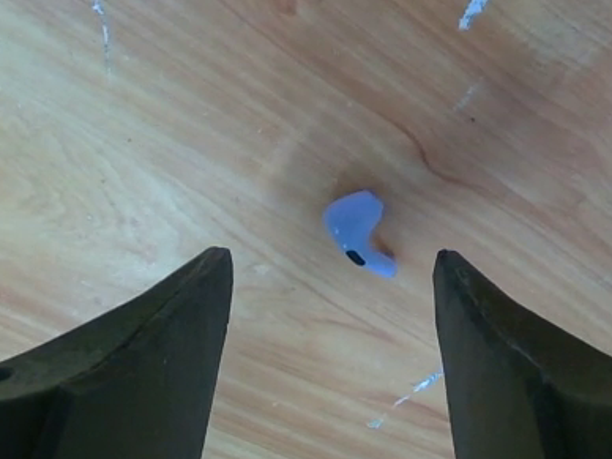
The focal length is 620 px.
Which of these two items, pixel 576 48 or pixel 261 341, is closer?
pixel 576 48

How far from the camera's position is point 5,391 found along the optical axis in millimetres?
69

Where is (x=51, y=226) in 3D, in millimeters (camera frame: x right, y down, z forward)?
(-75, -1, 187)

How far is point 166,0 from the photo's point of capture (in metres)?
0.140

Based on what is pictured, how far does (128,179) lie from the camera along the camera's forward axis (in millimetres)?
174

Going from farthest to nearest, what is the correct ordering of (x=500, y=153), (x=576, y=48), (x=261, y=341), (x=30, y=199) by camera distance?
(x=261, y=341), (x=30, y=199), (x=500, y=153), (x=576, y=48)

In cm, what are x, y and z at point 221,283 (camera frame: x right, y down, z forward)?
(-1.9, 1.2, 14.3)

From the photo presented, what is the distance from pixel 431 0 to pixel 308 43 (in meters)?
0.030

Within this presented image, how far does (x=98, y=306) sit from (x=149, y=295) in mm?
102

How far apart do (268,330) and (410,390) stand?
5.8cm

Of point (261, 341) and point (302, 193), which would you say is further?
point (261, 341)

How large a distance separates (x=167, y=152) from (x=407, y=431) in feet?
0.477

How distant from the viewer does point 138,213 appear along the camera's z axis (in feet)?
0.595

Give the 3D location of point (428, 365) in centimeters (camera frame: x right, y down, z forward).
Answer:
(4.3, 4.7, 21.5)

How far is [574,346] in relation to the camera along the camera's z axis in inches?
3.46

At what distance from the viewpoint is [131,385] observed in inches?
3.51

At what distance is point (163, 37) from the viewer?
146 millimetres

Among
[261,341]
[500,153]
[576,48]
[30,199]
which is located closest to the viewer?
[576,48]

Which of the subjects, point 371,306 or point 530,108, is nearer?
point 530,108

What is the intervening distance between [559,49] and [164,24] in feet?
0.306

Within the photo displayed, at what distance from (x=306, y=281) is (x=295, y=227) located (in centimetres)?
2.2

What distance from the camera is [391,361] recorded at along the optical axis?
0.215 metres

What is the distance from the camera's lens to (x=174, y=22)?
143 mm
